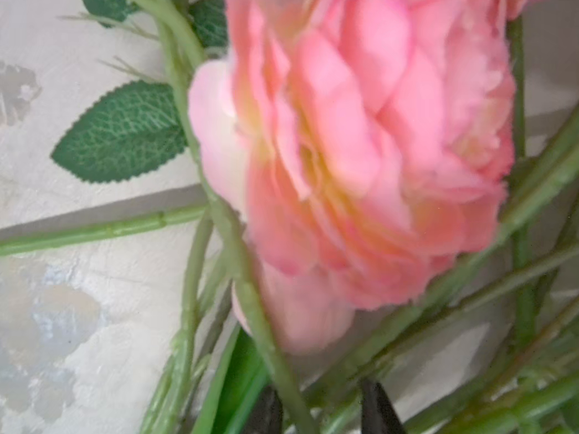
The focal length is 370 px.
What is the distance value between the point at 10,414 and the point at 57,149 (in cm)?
9.3

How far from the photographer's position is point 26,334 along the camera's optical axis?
14.9 cm

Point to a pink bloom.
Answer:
[360, 128]

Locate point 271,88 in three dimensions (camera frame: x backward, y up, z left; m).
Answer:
(-0.068, 0.022, 0.003)

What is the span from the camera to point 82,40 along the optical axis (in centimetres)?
14.5

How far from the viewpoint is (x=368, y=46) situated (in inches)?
2.50

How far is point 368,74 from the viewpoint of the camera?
6.5 cm

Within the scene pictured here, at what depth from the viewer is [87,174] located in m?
0.139

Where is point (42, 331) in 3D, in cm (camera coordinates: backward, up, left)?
(-14.8, -3.9, 8.9)

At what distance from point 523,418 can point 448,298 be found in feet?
0.108

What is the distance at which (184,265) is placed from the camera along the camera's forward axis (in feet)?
0.447

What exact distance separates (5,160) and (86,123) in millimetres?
41

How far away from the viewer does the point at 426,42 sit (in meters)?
0.062

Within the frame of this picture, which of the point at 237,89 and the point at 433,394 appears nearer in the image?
the point at 237,89

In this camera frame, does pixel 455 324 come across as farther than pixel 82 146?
No

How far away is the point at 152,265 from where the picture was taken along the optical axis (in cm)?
13.9

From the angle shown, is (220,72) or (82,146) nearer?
(220,72)

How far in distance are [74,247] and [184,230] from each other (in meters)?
0.043
